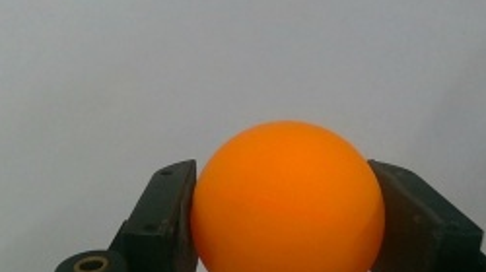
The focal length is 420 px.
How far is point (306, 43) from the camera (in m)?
0.24
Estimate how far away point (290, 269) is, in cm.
8.3
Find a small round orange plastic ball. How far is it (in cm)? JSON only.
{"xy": [286, 204], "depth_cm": 8.3}
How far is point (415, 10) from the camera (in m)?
0.27
